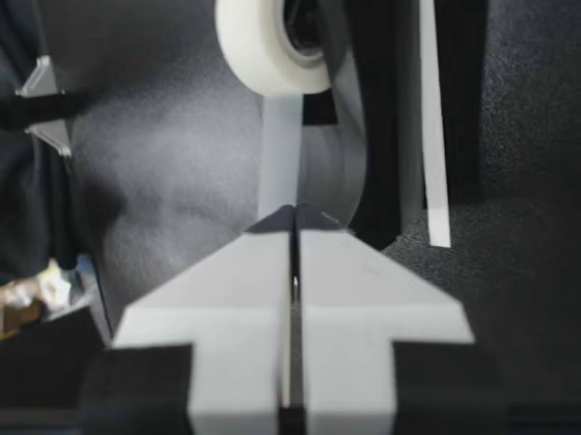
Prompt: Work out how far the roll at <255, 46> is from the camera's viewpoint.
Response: approx. 7.1 inches

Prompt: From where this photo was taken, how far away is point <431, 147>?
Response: approx. 8.6 inches

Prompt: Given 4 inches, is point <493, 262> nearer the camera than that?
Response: no

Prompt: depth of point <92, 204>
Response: approx. 17.1 inches

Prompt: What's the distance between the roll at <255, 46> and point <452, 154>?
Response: approx. 3.3 inches

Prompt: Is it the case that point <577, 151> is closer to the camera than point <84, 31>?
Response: yes

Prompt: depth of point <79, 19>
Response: approx. 14.8 inches

